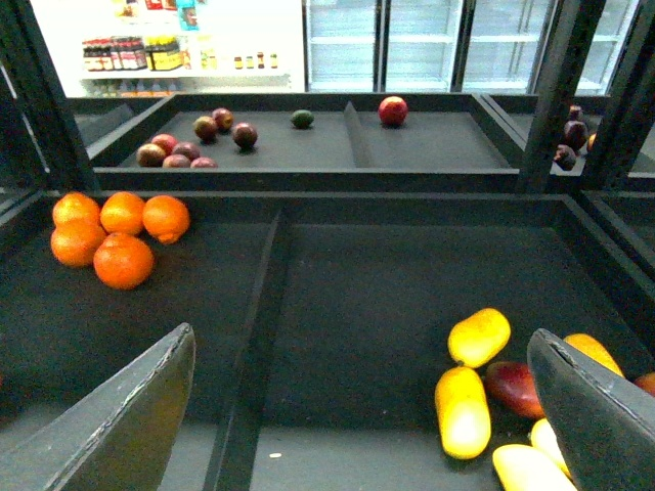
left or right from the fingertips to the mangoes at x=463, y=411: right
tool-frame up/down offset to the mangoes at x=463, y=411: down 338 mm
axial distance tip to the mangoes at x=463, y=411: 246 mm
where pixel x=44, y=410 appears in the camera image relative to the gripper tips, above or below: below
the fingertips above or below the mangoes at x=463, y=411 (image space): above
